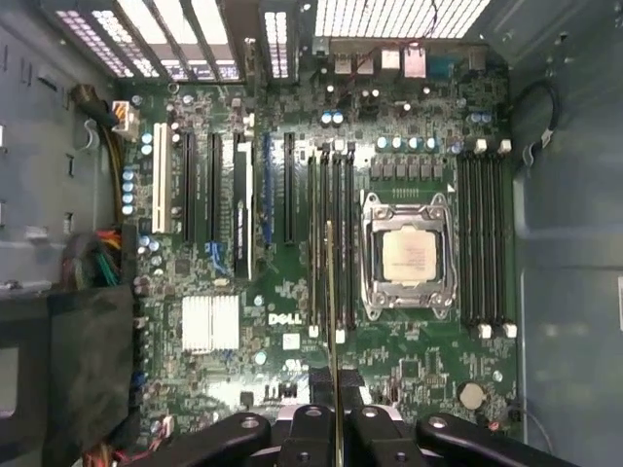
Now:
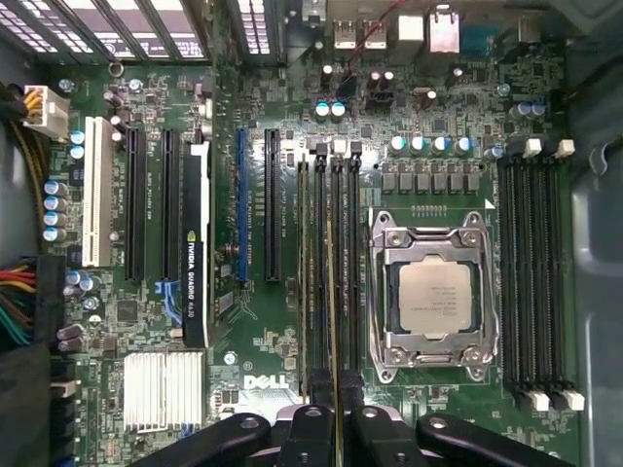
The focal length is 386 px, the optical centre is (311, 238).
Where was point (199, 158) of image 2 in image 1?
[244, 153]
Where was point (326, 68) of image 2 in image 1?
[329, 87]
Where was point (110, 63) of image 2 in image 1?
[169, 84]
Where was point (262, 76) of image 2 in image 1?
[281, 93]
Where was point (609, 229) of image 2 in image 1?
[535, 205]
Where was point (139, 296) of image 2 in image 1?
[191, 255]
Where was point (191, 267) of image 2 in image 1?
[240, 224]
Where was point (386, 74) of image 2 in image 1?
[374, 92]
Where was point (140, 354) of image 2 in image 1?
[193, 297]
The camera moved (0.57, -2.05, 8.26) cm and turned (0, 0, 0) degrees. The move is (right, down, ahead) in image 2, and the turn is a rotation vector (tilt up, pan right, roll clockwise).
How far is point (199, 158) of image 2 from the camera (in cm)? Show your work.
Same point in image 1: (244, 153)
Lens distortion: small
Corrected for the turn = (244, 153) rotated by (0, 0, 0) degrees = (244, 153)
Disparity in x = 244 - 199 = 45 px
Pixels from centre = 244 - 311 = -67 px
Depth = (focal length * move right - pixels from centre * move ahead) / disparity = (386 * 0.57 - (-67) * 8.26) / 45 = (220.02 - (-553.42)) / 45 = 773.44 / 45 = 17.2 cm
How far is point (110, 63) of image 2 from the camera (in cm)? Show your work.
Same point in image 1: (169, 84)
Lens distortion: small
Corrected for the turn = (169, 84) rotated by (0, 0, 0) degrees = (169, 84)
Disparity in x = 169 - 110 = 59 px
Pixels from centre = 169 - 311 = -142 px
Depth = (focal length * move right - pixels from centre * move ahead) / disparity = (386 * 0.57 - (-142) * 8.26) / 59 = (220.02 - (-1172.92)) / 59 = 1392.94 / 59 = 23.6 cm
